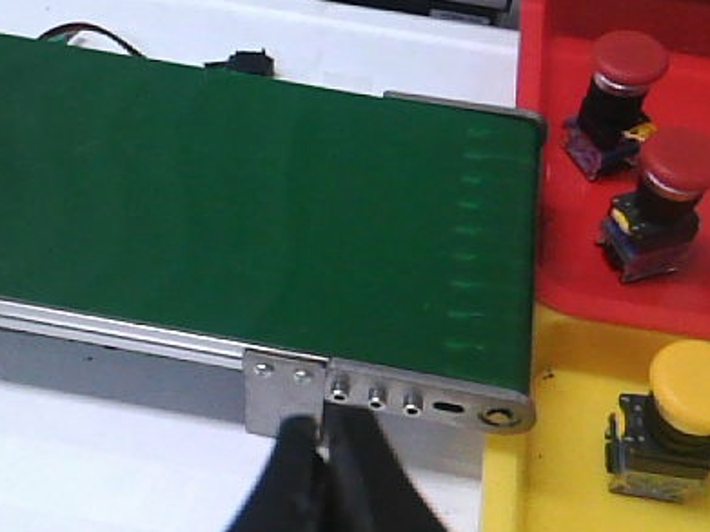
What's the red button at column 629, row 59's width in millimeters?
~36 mm

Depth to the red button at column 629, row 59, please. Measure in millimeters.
~446 mm

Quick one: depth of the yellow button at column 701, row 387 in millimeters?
~332 mm

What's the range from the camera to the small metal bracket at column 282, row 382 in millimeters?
~357 mm

